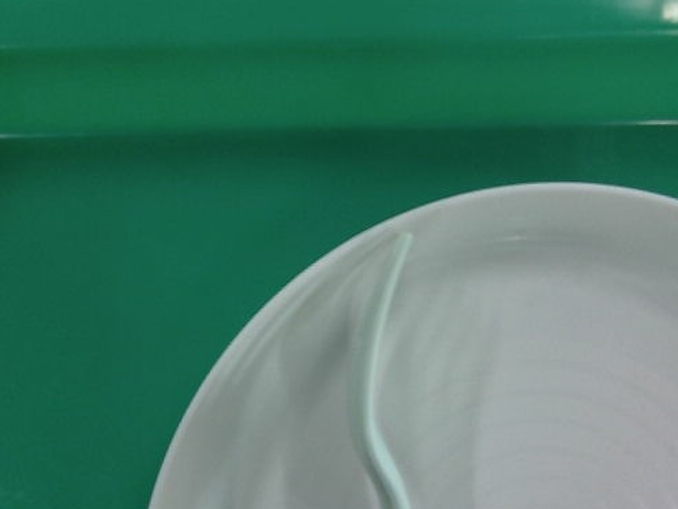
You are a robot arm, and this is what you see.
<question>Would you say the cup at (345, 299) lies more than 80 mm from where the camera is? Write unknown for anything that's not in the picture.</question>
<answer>unknown</answer>
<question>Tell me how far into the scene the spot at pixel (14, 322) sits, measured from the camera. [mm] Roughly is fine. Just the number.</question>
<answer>162</answer>
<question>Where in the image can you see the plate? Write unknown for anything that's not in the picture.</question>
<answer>(569, 386)</answer>
